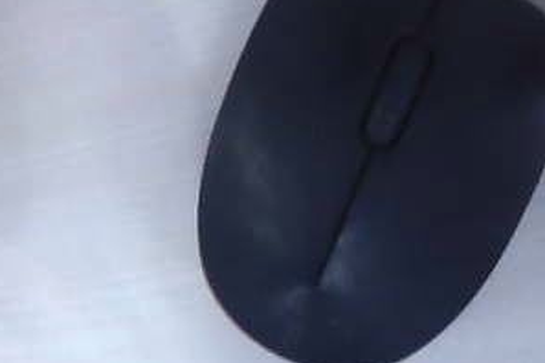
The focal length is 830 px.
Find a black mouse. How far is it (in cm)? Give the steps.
Position in the image: (393, 103)
Edges: (226, 93), (516, 225)
Size in pixels = sqrt((516 - 226)**2 + (225 - 93)**2) = 319 px
Actual size ~ 6.1 cm
Depth = focal length * actual size / size in pixels = 830 * 6.1 / 319 = 15.9 cm
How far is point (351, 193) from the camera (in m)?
0.157
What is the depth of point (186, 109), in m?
0.197
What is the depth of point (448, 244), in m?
0.160
